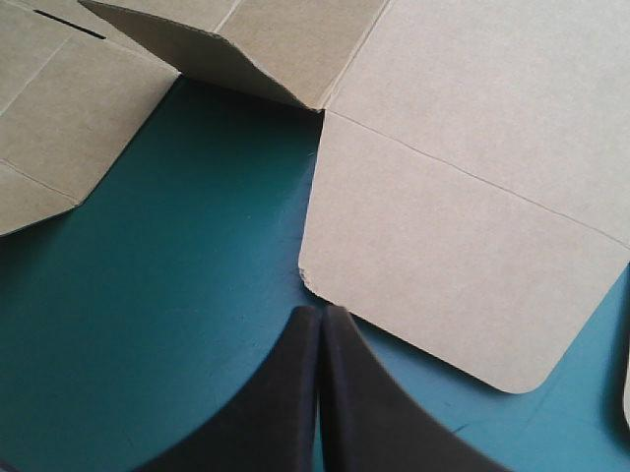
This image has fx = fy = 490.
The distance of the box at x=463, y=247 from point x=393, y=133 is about 78 millimeters.
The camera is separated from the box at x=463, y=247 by 253 millimeters.
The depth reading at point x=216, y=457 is 61 millimeters.
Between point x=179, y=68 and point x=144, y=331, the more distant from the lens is point x=179, y=68.
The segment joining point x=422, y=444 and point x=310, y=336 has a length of 38 millimeters.
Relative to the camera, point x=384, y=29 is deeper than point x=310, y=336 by 218 millimeters.
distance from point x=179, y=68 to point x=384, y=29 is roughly 133 millimeters
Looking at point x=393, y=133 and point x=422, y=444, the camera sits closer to point x=422, y=444.
